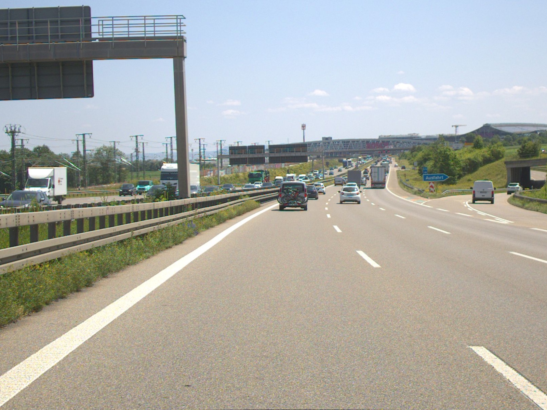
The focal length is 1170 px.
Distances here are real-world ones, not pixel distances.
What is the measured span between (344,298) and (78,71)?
4084cm

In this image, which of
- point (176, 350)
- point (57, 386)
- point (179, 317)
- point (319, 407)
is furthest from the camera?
point (179, 317)

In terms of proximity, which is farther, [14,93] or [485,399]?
[14,93]

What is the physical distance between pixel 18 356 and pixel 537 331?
5644 millimetres

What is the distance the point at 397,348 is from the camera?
37.3 feet

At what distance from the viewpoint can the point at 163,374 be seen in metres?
9.75

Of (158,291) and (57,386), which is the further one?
(158,291)

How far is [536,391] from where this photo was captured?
8.96 m

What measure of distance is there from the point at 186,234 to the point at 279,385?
22.3 meters

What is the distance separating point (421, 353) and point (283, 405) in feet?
9.80

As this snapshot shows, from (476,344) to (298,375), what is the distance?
2.74 m

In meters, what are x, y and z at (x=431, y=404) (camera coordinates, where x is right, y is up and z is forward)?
(1.14, -1.43, 8.42)

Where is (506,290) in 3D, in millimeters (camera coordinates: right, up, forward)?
(3616, -1316, 18110)

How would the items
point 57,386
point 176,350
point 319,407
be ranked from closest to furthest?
point 319,407 < point 57,386 < point 176,350

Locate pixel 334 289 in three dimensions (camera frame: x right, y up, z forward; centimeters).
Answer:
(94, -129, 1803)

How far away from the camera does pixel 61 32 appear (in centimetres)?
5475

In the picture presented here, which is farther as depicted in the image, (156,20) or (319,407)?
(156,20)

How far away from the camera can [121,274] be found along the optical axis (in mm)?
20227

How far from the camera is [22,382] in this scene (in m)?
9.29

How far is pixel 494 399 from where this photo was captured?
28.2 feet

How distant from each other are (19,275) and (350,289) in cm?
649

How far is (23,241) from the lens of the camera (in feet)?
55.5

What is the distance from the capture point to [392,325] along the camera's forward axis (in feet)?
43.8
